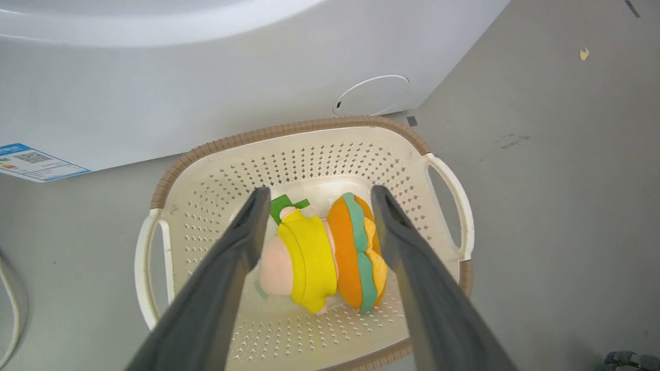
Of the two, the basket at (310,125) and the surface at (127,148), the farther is the surface at (127,148).
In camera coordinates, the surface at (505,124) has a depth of four hundred ninety-seven millimetres.
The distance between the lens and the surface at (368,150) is three hundred thirty-five millimetres.
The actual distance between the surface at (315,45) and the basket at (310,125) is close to eighty-two millimetres.
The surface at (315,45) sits two hundred thirty-nine millimetres from the camera.
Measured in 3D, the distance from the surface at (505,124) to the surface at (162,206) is five hundred ninety-seven millimetres.
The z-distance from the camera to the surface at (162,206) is two hundred forty-six millimetres.
